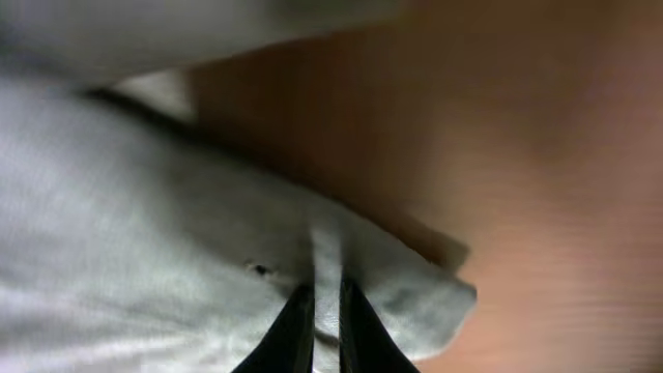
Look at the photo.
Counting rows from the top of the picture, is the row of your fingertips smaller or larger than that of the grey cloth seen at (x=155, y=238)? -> Larger.
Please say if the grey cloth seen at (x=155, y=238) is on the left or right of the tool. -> Left.
